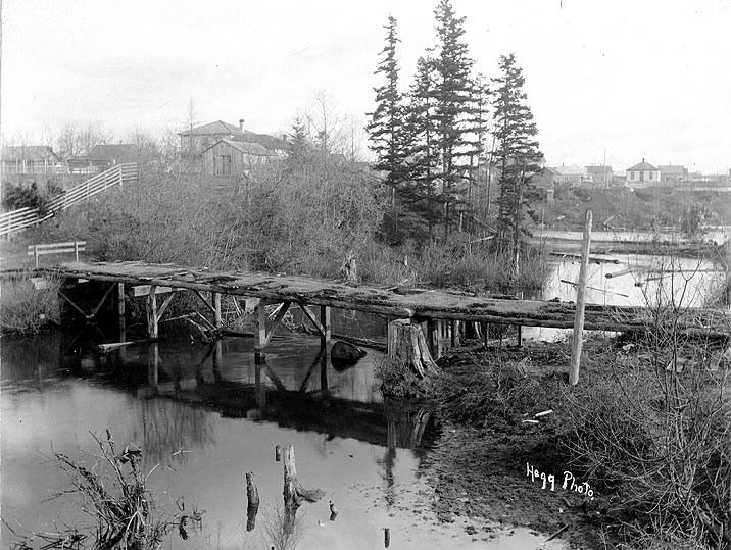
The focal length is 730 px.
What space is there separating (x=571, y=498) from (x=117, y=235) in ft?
70.0

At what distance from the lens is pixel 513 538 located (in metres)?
8.59

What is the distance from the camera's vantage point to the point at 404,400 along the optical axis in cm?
1459

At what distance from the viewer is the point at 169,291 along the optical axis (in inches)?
843

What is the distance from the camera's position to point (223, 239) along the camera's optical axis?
3047 cm

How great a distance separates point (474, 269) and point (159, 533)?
952 inches

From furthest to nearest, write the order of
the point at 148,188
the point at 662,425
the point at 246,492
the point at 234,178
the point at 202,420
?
the point at 234,178 > the point at 148,188 > the point at 202,420 > the point at 246,492 > the point at 662,425

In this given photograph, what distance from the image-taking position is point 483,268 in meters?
31.6

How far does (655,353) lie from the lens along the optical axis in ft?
25.7

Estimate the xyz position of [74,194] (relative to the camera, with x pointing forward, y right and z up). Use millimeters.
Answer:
(33625, -13457, 3724)

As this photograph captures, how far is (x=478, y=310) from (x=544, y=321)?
4.53ft

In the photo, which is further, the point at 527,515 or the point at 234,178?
the point at 234,178

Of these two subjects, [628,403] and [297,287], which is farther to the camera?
[297,287]

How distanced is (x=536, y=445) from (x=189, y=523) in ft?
17.1

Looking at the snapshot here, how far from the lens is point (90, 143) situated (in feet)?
180

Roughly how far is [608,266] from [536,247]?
3.96 m

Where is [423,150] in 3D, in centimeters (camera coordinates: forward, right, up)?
(4009, 318, 686)

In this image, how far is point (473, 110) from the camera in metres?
38.4

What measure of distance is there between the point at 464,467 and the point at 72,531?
5.44 meters

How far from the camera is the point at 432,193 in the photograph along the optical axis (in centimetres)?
3912

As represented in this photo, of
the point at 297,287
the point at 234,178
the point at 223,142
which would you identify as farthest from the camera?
the point at 223,142

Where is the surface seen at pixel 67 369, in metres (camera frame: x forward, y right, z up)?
(17.92, -7.32, -2.34)

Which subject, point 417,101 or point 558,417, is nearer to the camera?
point 558,417
